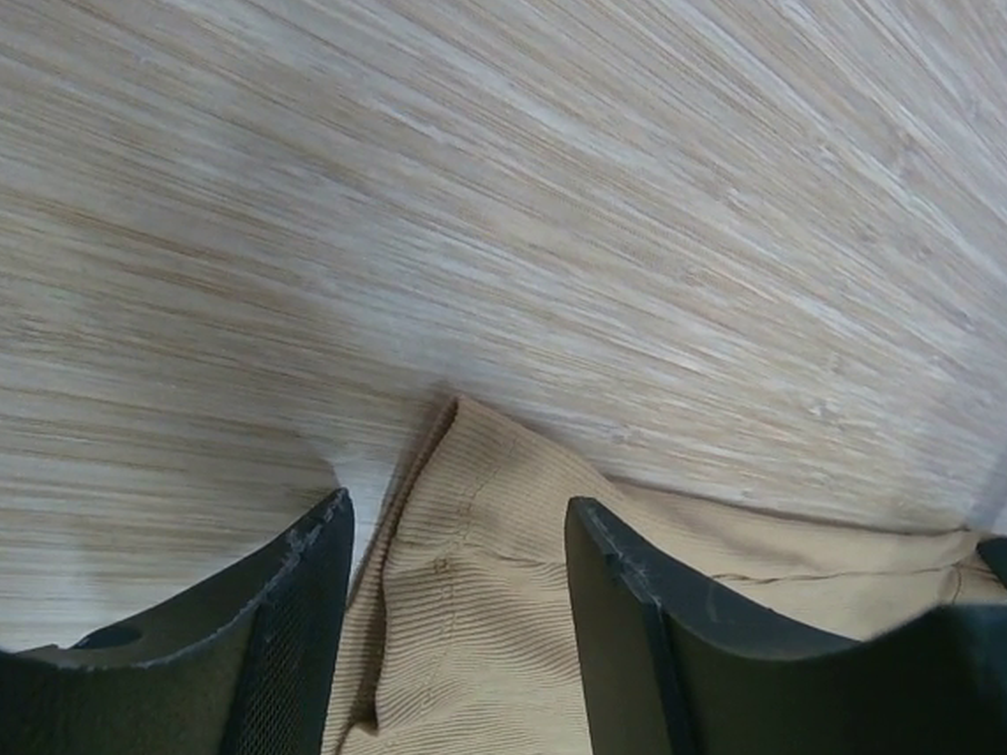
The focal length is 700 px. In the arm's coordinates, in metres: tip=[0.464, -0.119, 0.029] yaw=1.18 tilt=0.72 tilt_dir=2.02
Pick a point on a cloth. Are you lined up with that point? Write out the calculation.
Cloth: at (459, 738)
Spot straight below the gripper: (434, 482)
Offset right in the picture ≈ 0.008 m
Offset up in the picture ≈ -0.084 m
Picture right, in the arm's axes = (cos(yaw), sin(yaw)) = (cos(1.18), sin(1.18)) = (0.381, 0.925)
Picture up, in the arm's axes = (-sin(yaw), cos(yaw)) = (-0.925, 0.381)
Move = offset right × picture right + offset up × picture up = 0.008 × (0.381, 0.925) + (-0.084) × (-0.925, 0.381) = (0.081, -0.025) m
New position = tip + move = (0.464, -0.119) + (0.081, -0.025) = (0.545, -0.144) m
Distance to move = √(0.081² + (-0.025)²) = 0.085 m
Lined up (within 0.02 m)? 0.085 ≥ 0.02, so no
